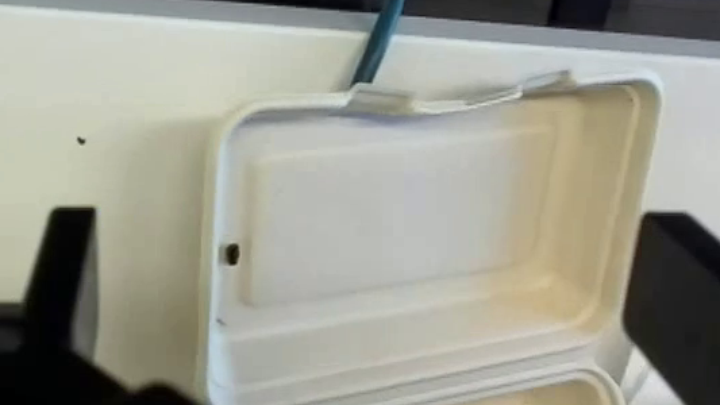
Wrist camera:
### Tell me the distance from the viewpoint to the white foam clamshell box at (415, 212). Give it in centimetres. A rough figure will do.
Its depth is about 47 cm.

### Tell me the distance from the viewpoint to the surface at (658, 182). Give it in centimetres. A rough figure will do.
Its depth is about 53 cm.

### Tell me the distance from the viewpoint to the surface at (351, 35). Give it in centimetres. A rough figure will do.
Its depth is about 44 cm.

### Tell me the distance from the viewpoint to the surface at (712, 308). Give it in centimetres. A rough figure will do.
Its depth is about 15 cm.

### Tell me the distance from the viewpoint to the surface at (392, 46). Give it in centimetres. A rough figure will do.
Its depth is about 45 cm.

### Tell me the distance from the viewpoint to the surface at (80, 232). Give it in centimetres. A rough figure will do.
Its depth is about 14 cm.

